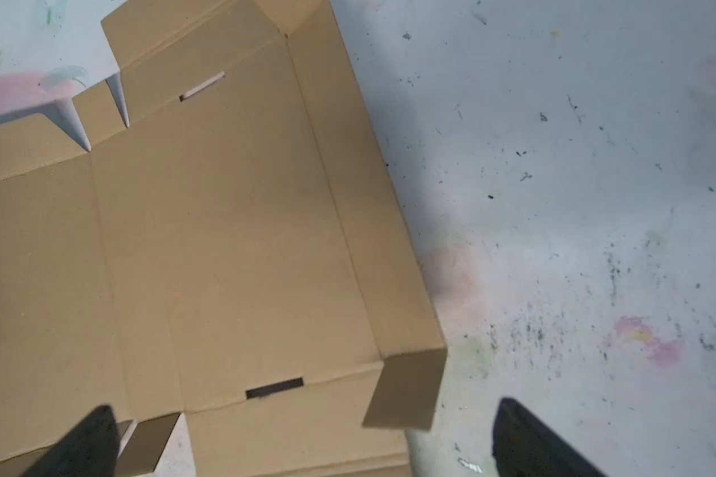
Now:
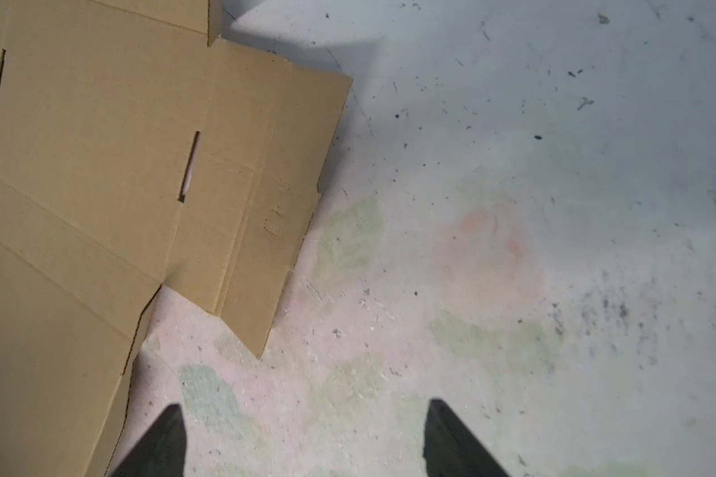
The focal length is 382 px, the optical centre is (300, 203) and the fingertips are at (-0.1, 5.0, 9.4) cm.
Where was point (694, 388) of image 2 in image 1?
[584, 397]
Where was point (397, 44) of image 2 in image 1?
[392, 108]
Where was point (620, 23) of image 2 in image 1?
[554, 122]
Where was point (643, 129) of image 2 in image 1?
[564, 201]
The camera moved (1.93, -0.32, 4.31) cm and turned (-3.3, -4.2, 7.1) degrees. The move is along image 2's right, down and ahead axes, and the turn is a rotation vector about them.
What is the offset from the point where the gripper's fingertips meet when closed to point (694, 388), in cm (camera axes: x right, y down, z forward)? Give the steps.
Same point in image 1: (584, 397)
Lens distortion: small, but non-square pixels can throw off triangulation
Depth ≈ 14.1 cm
Right of the camera ≈ 14.7 cm
Down from the camera ≈ 6.4 cm
From the fingertips = (right, down, depth) - fingertips = (14.7, 6.4, 14.1) - (-0.1, 5.0, 9.4) = (14.8, 1.4, 4.7) cm
Between the fingers? no
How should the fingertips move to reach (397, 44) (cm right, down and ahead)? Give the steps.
Same point in image 1: (392, 108)
Lens distortion: small
Corrected for the turn = (392, 108) rotated by (3.3, 4.2, -7.1) degrees = (410, 69)
Parallax in y = 69 - 44 = 25 px
Pixels from centre = 69 - 203 = -134 px
Depth = (focal length × move down - pixels from centre × move ahead) / parallax = (382 × (-0.32) - (-134) × 4.31) / 25 = (-122.24 - (-577.54)) / 25 = 455.3 / 25 = 18.2 cm
Right of the camera ≈ 4.6 cm
Down from the camera ≈ -7.1 cm
From the fingertips = (right, down, depth) - fingertips = (4.6, -7.1, 18.2) - (-0.1, 5.0, 9.4) = (4.7, -12.1, 8.8) cm
Between the fingers? no
